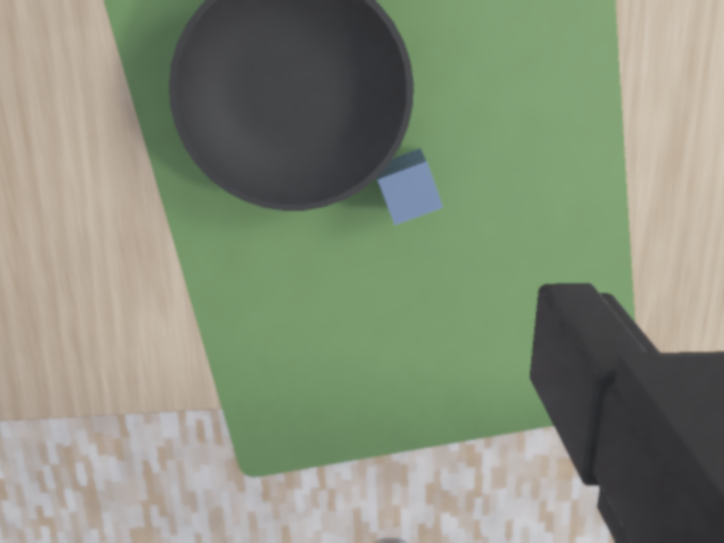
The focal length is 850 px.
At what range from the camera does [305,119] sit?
0.382 m

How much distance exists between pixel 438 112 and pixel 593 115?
2.78 inches

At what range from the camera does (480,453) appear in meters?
1.209

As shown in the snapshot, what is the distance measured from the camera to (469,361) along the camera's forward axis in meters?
0.440

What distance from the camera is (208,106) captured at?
0.372m

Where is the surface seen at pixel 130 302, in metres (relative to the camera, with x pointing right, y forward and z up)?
(-0.115, 0.417, -0.015)

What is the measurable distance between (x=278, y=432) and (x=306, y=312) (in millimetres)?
72

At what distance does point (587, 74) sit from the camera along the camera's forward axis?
1.265ft

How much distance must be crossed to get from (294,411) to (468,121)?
0.569 ft

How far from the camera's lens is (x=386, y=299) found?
1.390 feet

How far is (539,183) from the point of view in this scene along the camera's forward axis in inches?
15.92

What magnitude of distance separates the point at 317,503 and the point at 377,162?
94.0cm

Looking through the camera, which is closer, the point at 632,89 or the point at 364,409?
the point at 632,89

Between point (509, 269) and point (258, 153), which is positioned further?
point (509, 269)

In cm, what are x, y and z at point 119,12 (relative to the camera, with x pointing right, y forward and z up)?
(-10.4, 36.3, 11.2)

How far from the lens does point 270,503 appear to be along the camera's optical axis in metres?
1.224

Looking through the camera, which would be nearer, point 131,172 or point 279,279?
point 131,172
